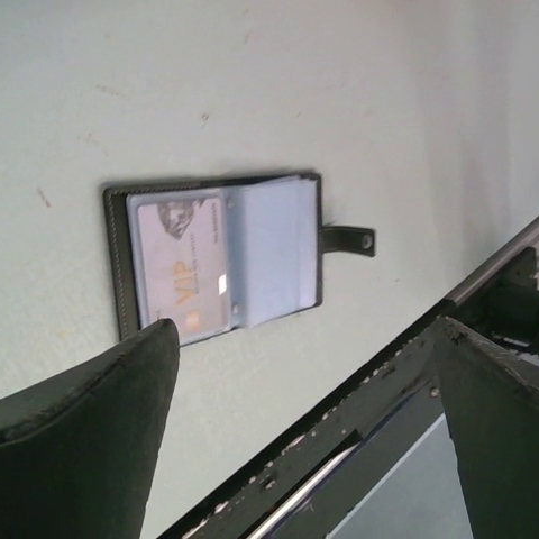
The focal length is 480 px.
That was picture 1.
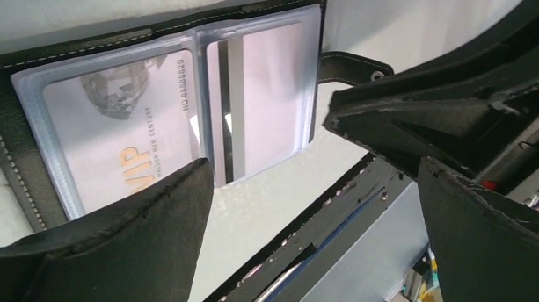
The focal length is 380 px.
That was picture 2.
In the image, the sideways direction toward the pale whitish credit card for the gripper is left.
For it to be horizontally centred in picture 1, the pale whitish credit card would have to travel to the right.
